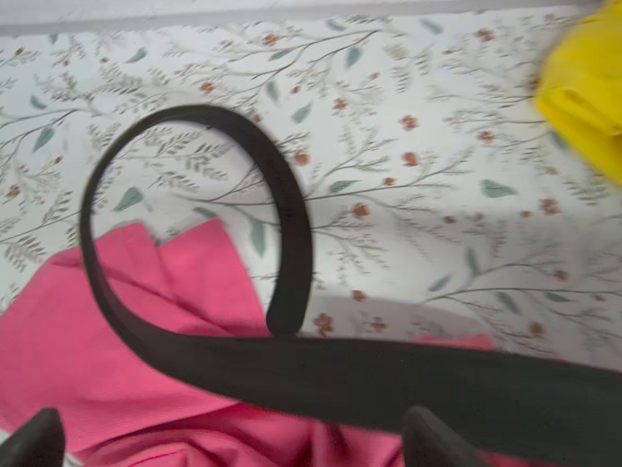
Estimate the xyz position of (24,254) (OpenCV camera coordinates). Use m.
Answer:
(-0.262, 0.019, 0.285)

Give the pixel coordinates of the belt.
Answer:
[361,377]

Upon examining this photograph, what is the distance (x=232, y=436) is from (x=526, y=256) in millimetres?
283

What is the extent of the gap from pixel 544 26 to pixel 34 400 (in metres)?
0.598

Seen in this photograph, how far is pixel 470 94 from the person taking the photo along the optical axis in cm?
40.2

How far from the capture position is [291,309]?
31.0 centimetres

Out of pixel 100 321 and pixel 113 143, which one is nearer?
pixel 100 321

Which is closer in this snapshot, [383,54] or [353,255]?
[353,255]

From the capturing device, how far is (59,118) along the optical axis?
32.9 cm

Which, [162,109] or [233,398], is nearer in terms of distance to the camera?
[233,398]

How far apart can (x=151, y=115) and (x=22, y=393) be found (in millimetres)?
260

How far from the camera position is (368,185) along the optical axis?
1.167ft

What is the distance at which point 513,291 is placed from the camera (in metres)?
0.343

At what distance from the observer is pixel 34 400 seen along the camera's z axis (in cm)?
24.6

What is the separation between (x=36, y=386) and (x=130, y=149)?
8.32 inches

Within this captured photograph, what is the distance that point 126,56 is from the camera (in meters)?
0.363

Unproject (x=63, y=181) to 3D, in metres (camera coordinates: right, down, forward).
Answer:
(-0.242, -0.048, 0.311)

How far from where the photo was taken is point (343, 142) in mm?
366
